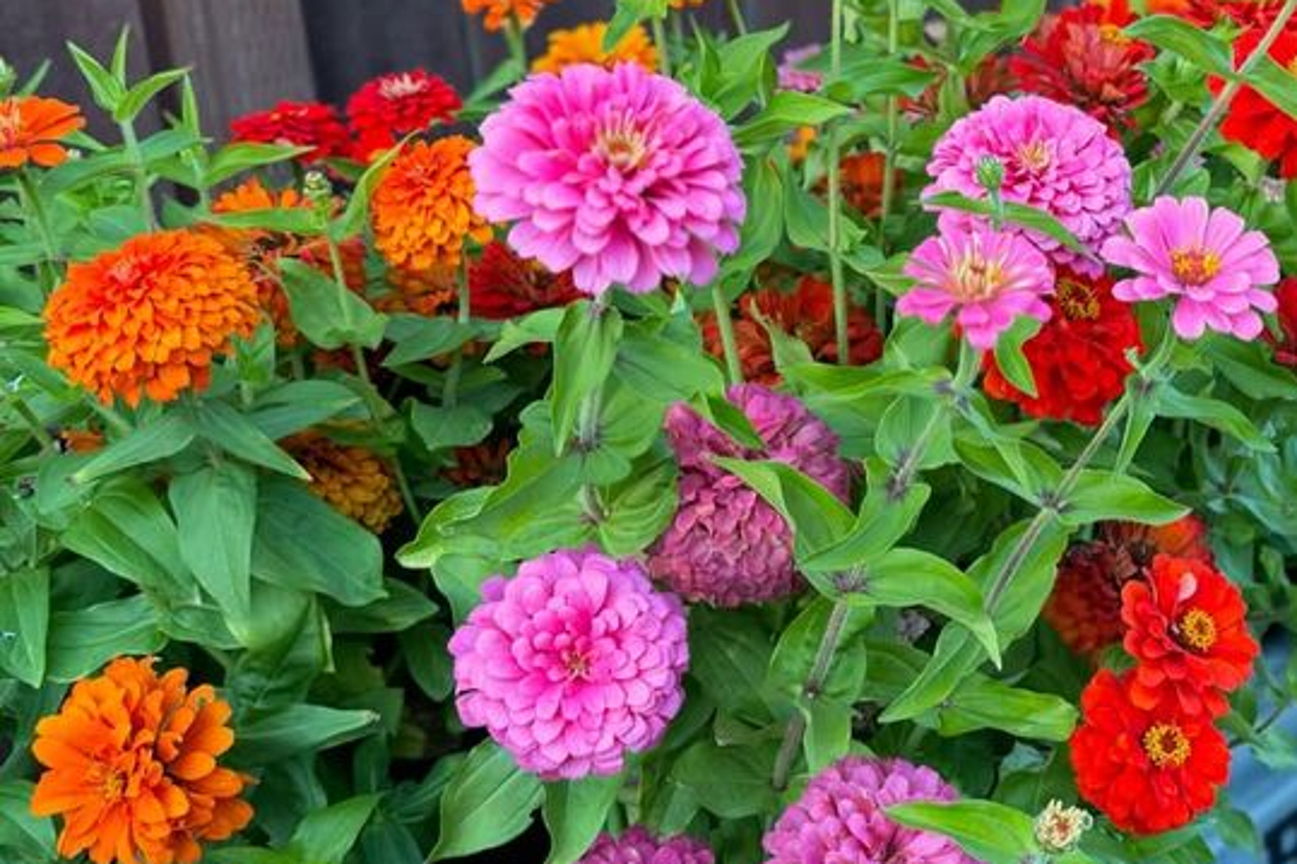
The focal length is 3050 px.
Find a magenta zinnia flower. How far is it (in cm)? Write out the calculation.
Pixel: (612, 176)
Endpoints: (482, 135), (739, 220)
Size in the image = sqrt((739 - 482)^2 + (220 - 135)^2) = 271 px
Real size: about 9.0 cm
Distance from the camera = focal length * real size / size in the image = 3050 * 9.0 / 271 = 101.3 cm
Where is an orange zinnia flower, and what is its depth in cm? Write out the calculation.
Pixel: (138, 768)
Endpoints: (61, 703), (224, 838)
Size in the image = sqrt((224 - 61)^2 + (838 - 703)^2) = 212 px
Real size: about 7.8 cm
Distance from the camera = focal length * real size / size in the image = 3050 * 7.8 / 212 = 112.2 cm
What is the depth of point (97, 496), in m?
1.172
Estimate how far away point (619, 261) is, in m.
1.013
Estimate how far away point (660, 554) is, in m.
1.142
